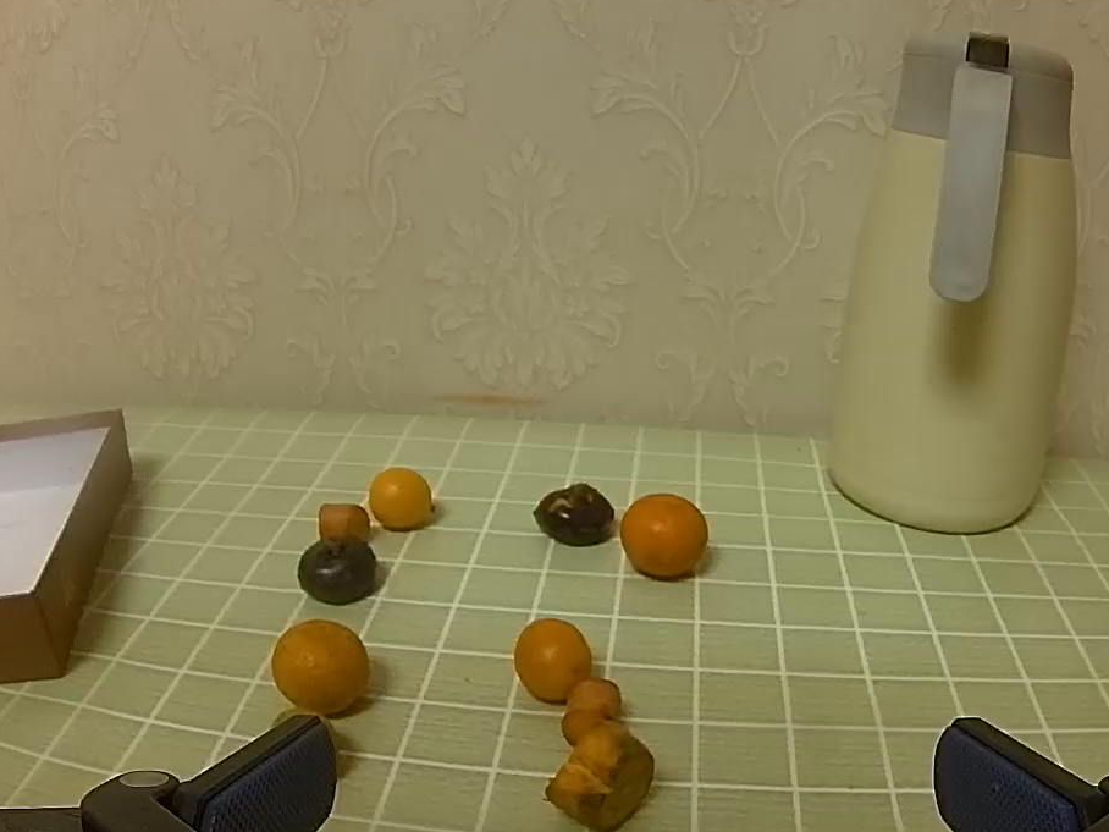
> Tapping the dark wrinkled fruit located at 574,517 on its right side as the camera sees it: will that move the dark wrinkled fruit located at 574,517 away from the cream thermos jug?
yes
> To narrow the gap between the cream thermos jug and the small orange located at 662,534 by nudging only the small orange located at 662,534, which side of the small orange located at 662,534 do you touch, left or right, in the camera's view?
left
> Claim one: the cream thermos jug is longer than the small orange located at 662,534. Claim two: the cream thermos jug is shorter than the small orange located at 662,534. Which one can be accepted, claim two or claim one?
claim one
